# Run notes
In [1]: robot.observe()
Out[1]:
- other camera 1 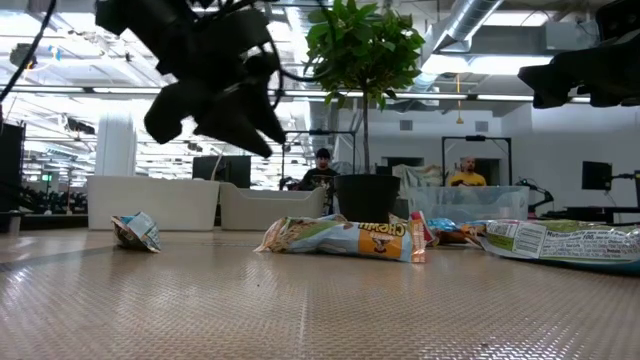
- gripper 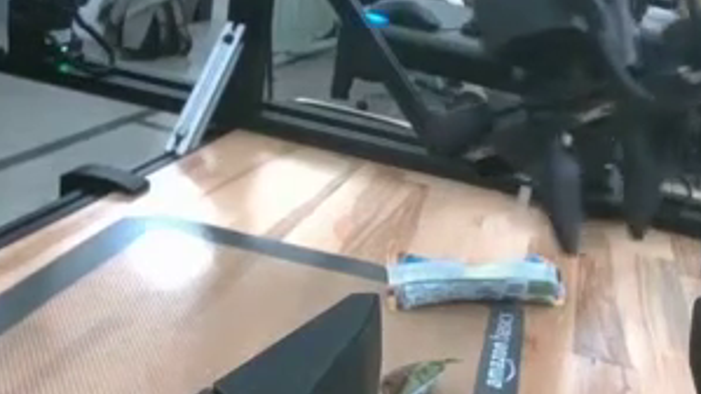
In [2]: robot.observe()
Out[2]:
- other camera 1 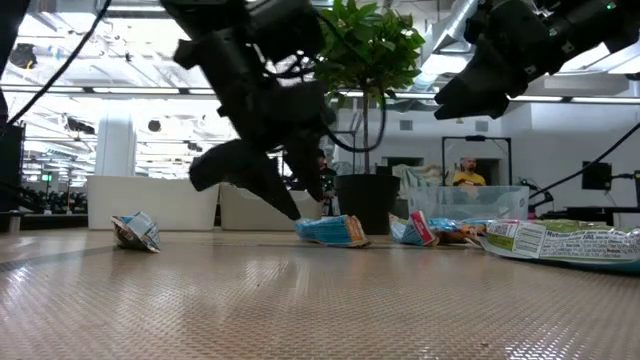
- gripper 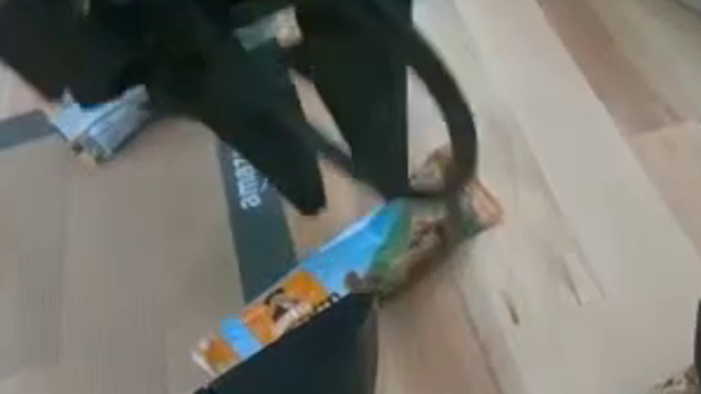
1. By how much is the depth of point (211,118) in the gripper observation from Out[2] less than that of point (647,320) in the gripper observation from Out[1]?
22.8 centimetres
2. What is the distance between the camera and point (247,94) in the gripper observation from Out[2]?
30.0 centimetres
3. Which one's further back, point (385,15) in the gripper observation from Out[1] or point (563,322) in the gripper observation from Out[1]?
Point (385,15) in the gripper observation from Out[1]
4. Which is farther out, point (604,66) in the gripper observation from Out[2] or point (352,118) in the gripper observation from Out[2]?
Point (604,66) in the gripper observation from Out[2]
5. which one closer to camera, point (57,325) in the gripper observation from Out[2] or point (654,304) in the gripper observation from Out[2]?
Point (654,304) in the gripper observation from Out[2]
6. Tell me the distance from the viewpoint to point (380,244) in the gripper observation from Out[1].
59.4 centimetres
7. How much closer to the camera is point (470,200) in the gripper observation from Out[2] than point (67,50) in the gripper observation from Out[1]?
55.8 centimetres
